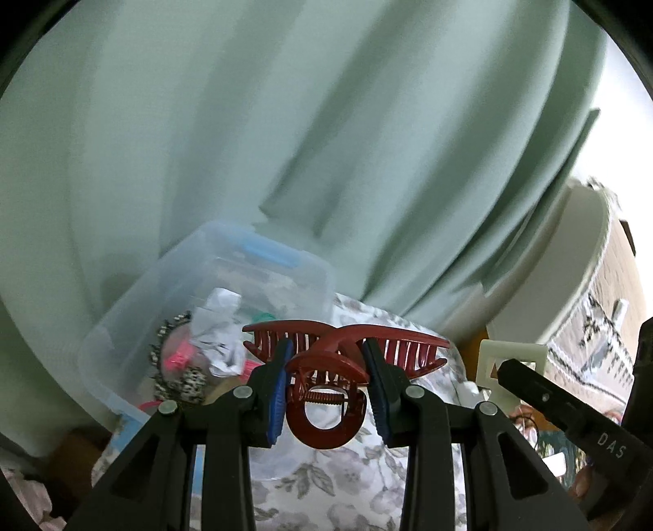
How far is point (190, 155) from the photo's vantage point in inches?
13.12

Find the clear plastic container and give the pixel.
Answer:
(310, 266)

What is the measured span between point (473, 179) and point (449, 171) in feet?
0.173

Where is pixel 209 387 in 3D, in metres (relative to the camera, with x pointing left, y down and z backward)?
(0.150, 0.138, -0.278)

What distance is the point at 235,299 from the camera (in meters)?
0.305

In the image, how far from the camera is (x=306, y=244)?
20.33 inches

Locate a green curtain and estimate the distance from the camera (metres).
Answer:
[285, 123], 0.354 metres

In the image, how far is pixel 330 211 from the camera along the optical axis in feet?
1.497

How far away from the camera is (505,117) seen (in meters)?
0.277

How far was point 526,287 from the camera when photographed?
0.450 meters

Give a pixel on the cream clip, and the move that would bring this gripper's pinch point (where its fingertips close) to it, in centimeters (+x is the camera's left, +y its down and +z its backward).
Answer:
[511,349], offset (-12.0, 1.0, 0.6)

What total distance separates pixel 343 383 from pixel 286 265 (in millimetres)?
294

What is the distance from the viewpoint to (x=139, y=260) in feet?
0.985

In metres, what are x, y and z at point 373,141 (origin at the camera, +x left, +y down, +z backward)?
(-0.078, -0.223, -0.355)

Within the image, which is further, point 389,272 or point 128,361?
point 389,272

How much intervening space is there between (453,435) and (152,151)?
0.348m

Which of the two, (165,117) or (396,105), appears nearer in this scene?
(165,117)

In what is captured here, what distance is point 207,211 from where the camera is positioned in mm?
405

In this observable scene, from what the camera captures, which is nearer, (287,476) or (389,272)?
(287,476)

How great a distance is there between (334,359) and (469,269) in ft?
1.596
